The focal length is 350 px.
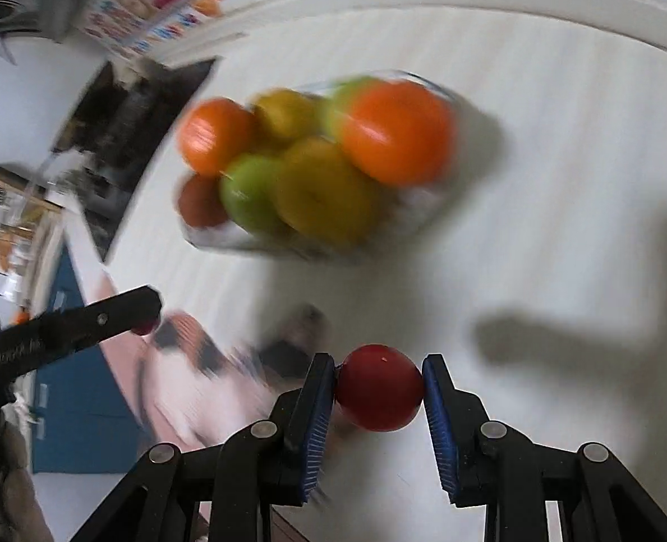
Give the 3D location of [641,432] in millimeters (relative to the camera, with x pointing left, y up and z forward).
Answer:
(-166, -91, 117)

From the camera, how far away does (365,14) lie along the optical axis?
340 millimetres

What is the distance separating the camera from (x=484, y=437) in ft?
0.222

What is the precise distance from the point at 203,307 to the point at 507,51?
1.199 feet

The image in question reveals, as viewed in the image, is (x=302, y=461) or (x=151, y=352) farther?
(x=151, y=352)

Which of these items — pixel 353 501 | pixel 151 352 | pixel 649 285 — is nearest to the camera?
pixel 649 285

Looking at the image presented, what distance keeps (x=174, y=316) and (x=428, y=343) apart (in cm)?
27.3

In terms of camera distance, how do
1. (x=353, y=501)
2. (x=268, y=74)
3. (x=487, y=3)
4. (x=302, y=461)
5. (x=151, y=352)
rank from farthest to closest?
(x=268, y=74), (x=151, y=352), (x=487, y=3), (x=353, y=501), (x=302, y=461)

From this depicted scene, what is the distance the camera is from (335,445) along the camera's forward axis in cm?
21.3

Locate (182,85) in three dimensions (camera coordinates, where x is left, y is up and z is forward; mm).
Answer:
(305, 356, 559)

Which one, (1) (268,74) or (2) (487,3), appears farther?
(1) (268,74)

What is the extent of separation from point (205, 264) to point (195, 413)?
5.78 inches

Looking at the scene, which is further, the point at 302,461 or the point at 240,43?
the point at 240,43

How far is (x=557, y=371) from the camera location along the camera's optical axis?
0.157 meters

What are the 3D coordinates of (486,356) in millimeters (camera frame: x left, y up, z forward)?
(-87, -49, 181)

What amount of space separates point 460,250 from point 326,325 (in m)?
0.105

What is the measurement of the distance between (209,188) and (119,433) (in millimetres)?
1692

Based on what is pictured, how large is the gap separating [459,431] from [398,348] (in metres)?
0.139

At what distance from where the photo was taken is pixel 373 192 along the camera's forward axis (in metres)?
0.210

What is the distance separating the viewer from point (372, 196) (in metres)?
0.210

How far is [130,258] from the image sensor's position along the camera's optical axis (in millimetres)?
448

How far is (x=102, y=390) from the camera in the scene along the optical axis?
4.074 feet

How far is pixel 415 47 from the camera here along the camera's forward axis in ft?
0.920
